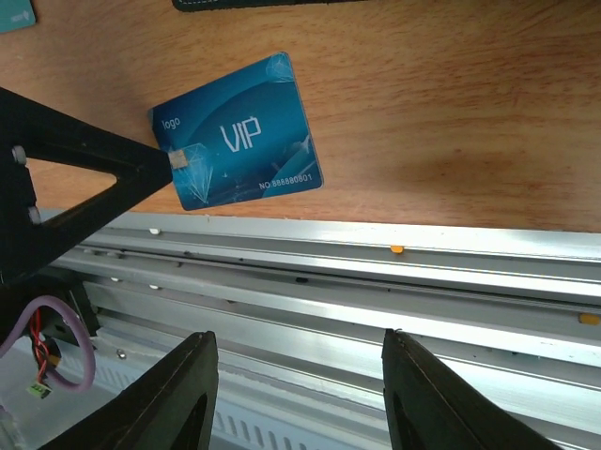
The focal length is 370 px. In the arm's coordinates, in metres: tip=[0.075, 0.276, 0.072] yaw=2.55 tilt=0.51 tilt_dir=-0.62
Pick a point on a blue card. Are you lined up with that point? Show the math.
Blue card: at (235, 135)
Spot straight below the gripper: (393, 231)
Gap right in the image: about -0.069 m
Gap up in the image: about 0.038 m
Image right, in the arm's axes = (cos(yaw), sin(yaw)) = (cos(2.55), sin(2.55)) = (-0.830, 0.558)
Image up, in the arm's axes = (-sin(yaw), cos(yaw)) = (-0.558, -0.830)
Move = gap right * image right + gap up * image up = -0.069 * (-0.830, 0.558) + 0.038 * (-0.558, -0.830) = (0.036, -0.070) m
Goal = tip + move = (0.075, 0.276) + (0.036, -0.070) = (0.111, 0.206) m
Distance to move = sqrt(0.036^2 + (-0.070)^2) = 0.079 m
Lined up (within 0.02 m)? 0.079 >= 0.02, so no
